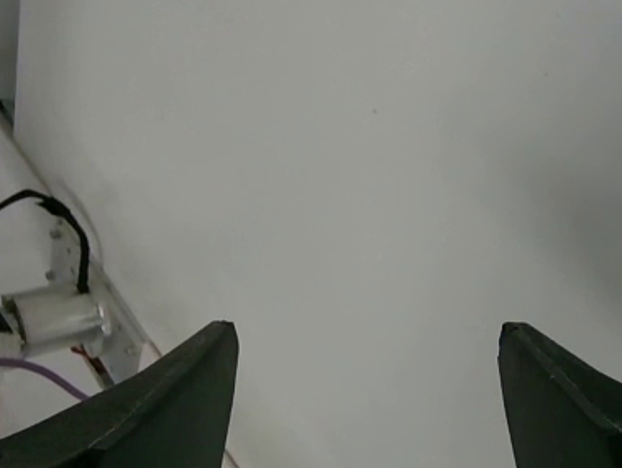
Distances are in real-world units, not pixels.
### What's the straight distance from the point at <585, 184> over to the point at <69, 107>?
54.4 cm

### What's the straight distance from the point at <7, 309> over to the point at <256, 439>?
28.9 cm

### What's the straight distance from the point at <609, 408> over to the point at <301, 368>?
36.8 cm

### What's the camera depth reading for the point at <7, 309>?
63.6 cm

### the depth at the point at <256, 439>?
50.7 cm

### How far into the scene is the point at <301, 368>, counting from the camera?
44.7 cm

